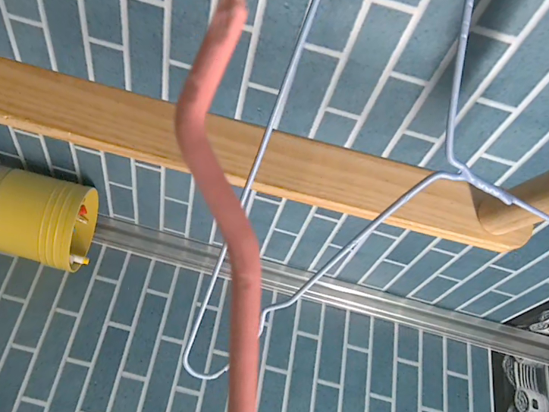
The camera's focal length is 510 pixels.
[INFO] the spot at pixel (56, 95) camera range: 389 millimeters
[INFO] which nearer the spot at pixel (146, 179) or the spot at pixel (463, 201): the spot at pixel (463, 201)
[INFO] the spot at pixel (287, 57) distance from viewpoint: 477 millimeters
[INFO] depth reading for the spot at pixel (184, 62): 499 millimeters
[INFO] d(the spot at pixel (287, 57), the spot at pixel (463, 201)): 196 millimeters
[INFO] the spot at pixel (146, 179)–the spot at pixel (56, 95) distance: 302 millimeters
